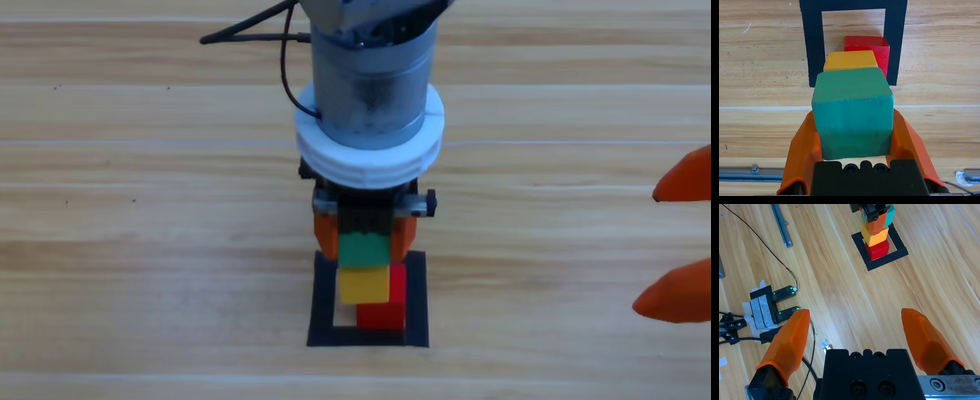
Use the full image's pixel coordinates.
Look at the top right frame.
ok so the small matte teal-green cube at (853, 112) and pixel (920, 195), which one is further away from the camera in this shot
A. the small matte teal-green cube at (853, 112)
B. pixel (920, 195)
A
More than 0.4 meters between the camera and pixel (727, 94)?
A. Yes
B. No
B
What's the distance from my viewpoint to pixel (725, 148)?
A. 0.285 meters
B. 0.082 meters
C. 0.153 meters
A
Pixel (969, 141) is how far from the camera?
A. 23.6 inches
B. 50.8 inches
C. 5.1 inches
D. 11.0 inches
D
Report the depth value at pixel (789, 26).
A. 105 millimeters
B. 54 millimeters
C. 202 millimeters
C
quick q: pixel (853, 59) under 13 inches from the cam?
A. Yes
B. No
A
